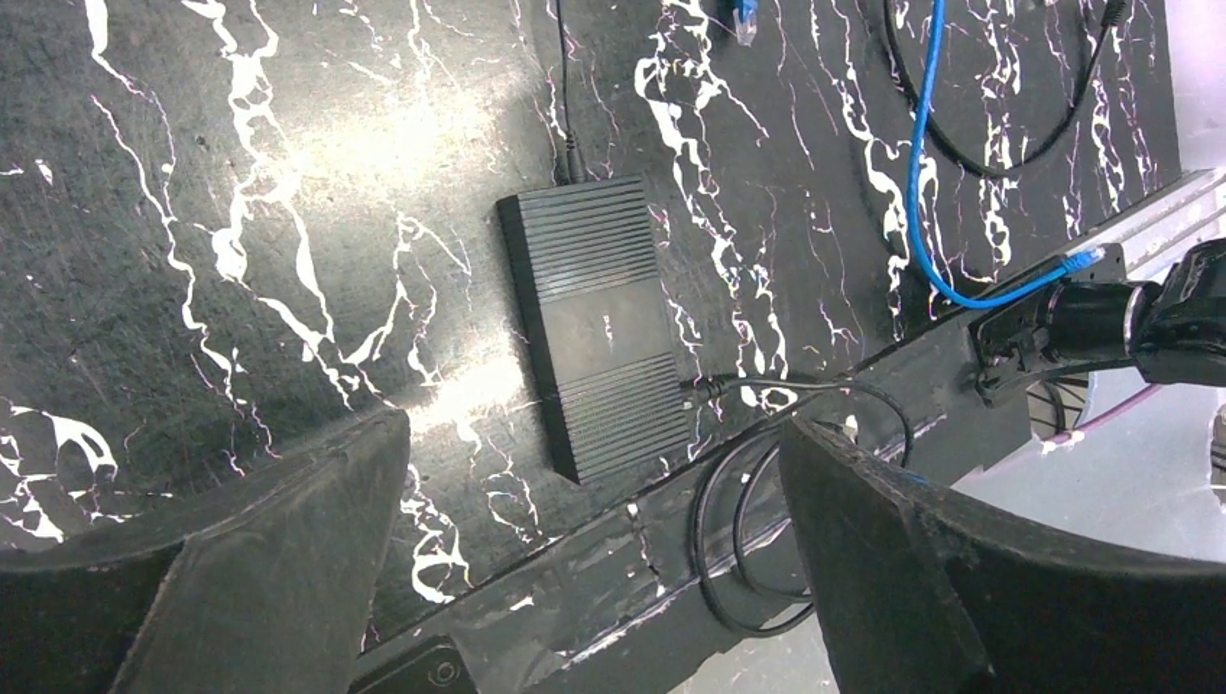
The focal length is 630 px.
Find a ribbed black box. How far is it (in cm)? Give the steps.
Location: (580, 246)
Edges: (568, 185), (628, 468)
Apparent size = sqrt((628 - 568)^2 + (468 - 185)^2) = 289 px
True size ≈ 13.9 cm
Depth = focal length * true size / apparent size = 630 * 13.9 / 289 = 30.3 cm
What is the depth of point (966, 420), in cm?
46.3
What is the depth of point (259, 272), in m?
0.26
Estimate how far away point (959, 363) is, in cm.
45.6
